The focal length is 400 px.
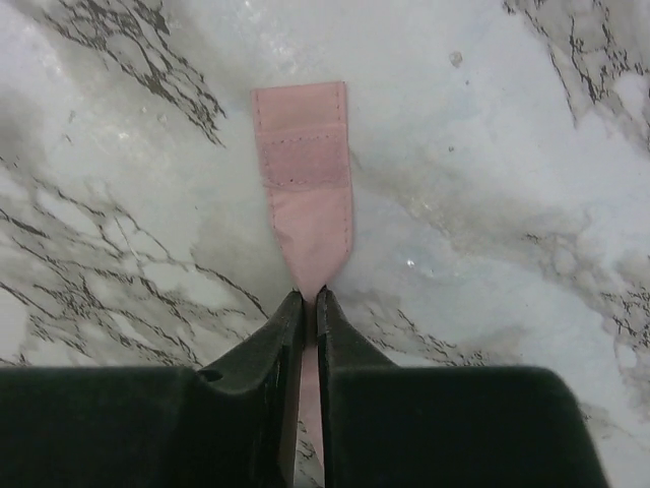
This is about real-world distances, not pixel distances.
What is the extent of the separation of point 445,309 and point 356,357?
80 millimetres

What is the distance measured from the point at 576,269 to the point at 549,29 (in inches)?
3.33

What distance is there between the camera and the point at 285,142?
0.436 ft

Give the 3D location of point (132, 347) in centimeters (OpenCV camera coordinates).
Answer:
(-7.8, 4.1, 15.9)

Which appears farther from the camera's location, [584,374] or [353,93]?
[584,374]

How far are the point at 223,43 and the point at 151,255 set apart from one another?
0.254 ft

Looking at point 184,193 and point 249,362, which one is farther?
point 184,193

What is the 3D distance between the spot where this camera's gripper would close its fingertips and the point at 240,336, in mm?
34

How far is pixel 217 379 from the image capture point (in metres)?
0.071

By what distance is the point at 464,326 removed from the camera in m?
0.157

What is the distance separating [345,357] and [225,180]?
0.262 feet

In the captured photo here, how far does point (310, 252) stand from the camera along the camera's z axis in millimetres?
144

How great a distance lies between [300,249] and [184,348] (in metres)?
0.064

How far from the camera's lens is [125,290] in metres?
0.151

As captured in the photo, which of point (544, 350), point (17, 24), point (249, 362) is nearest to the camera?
point (249, 362)

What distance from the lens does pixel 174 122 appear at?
5.15 inches

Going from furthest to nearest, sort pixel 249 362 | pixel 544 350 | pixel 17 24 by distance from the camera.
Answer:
pixel 544 350, pixel 17 24, pixel 249 362

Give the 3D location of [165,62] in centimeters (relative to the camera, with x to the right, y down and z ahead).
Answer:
(-5.1, -5.8, 12.5)

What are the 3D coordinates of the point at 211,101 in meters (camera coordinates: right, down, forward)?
(-0.038, -0.047, 0.129)

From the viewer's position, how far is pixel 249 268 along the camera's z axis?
148 mm

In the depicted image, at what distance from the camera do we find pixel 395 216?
5.58 inches

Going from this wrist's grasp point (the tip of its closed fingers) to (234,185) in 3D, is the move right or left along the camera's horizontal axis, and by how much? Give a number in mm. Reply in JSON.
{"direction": "left", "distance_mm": 26}

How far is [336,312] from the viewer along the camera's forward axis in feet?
0.386

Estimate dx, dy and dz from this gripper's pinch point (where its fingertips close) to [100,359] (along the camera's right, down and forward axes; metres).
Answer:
(-0.087, 0.026, 0.012)

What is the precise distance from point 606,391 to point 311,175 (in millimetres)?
155

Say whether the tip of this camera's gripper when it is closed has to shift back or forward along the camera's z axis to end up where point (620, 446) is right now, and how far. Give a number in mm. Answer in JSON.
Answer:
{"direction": "forward", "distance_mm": 29}
